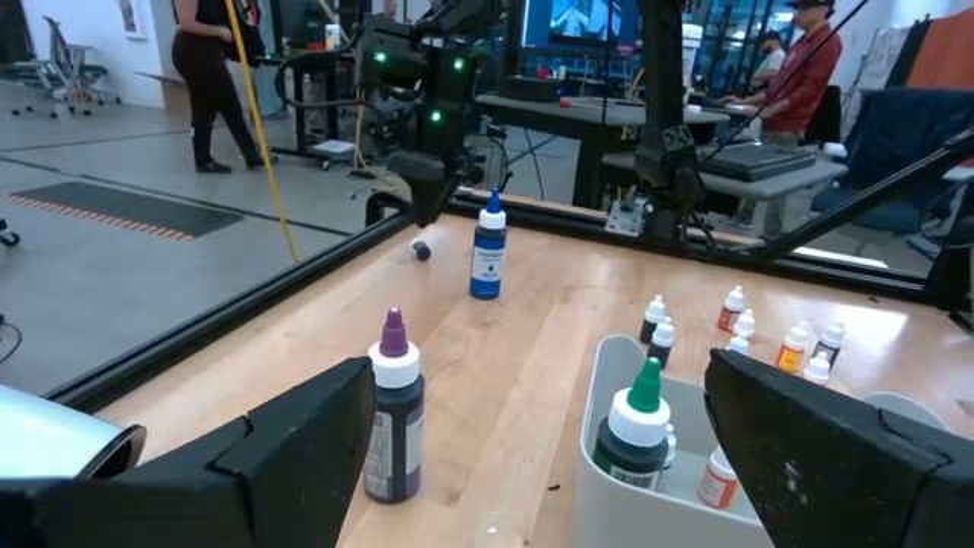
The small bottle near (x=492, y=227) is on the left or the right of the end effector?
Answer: left
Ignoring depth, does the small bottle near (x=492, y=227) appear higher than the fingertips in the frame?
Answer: yes
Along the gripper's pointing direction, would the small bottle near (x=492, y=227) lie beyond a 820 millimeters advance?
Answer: no
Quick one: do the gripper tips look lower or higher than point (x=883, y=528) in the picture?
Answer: higher
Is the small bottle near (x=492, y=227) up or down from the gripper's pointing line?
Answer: down
